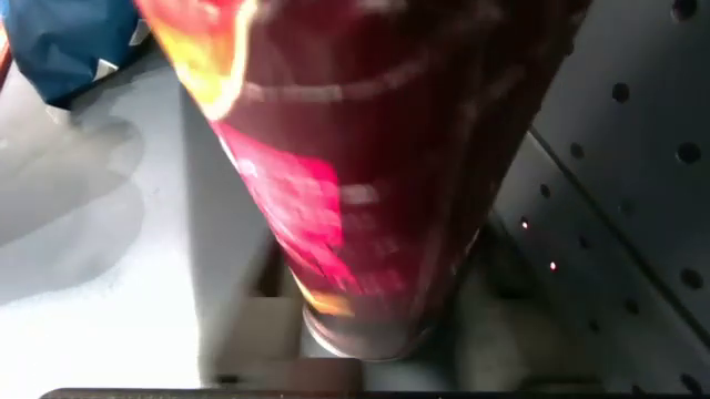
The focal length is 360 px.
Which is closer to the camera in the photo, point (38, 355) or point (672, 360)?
point (672, 360)

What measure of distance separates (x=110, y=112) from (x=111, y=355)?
6.93 inches

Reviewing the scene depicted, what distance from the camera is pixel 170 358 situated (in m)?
0.160

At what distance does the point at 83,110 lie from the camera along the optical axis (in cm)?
25.8

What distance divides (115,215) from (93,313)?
0.058 metres

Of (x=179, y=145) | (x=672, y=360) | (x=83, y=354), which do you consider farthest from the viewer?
(x=179, y=145)

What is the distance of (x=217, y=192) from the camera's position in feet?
0.700

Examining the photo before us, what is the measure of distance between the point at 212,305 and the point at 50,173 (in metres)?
0.151

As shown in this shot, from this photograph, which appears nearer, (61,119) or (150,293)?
(150,293)

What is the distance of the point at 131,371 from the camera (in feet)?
0.516

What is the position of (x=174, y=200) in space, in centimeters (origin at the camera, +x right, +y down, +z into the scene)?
(-10.5, 0.0, 21.2)

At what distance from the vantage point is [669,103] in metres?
0.088

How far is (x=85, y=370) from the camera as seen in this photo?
0.159 m

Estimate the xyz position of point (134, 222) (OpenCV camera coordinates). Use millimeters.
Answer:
(-124, 12, 204)

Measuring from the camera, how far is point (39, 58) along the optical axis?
0.237 meters

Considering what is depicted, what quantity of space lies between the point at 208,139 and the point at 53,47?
119mm

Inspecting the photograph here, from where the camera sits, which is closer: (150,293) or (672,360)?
(672,360)

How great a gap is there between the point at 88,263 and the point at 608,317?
0.239 m

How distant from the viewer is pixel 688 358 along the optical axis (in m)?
0.101

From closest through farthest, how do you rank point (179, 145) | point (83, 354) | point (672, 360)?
1. point (672, 360)
2. point (83, 354)
3. point (179, 145)

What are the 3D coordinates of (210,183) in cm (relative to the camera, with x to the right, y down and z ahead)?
(-8.7, -1.0, 21.8)

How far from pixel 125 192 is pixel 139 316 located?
0.271ft

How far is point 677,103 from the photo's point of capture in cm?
8.6
